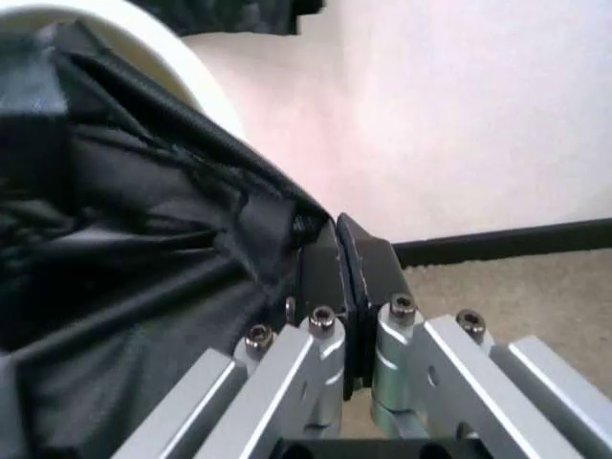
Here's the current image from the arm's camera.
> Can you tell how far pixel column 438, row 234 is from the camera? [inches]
23.5 in.
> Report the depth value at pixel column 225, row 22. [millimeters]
383 mm.
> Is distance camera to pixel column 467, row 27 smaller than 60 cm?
Yes.
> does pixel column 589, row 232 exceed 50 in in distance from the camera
No.
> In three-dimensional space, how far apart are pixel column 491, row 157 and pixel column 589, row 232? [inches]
9.6 in.
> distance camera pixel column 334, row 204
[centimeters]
57.6 cm.
